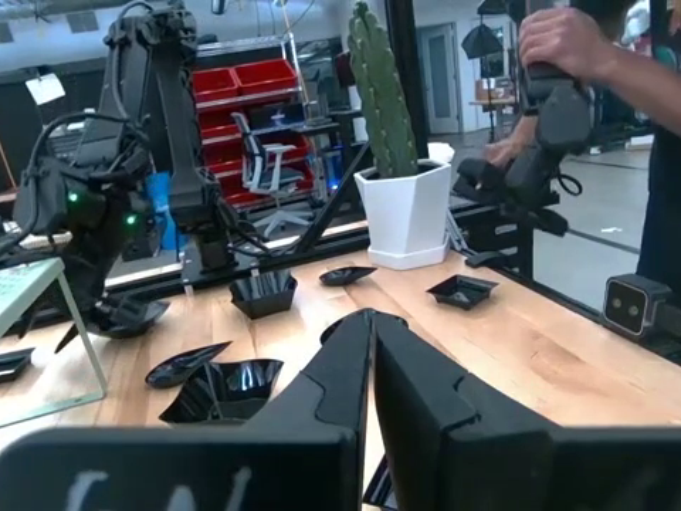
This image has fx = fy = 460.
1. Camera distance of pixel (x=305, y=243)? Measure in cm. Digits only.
76.9
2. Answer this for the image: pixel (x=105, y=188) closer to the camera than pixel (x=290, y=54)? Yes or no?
Yes
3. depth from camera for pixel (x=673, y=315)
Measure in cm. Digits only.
39.8
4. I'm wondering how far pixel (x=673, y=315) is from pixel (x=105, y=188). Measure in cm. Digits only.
57.6
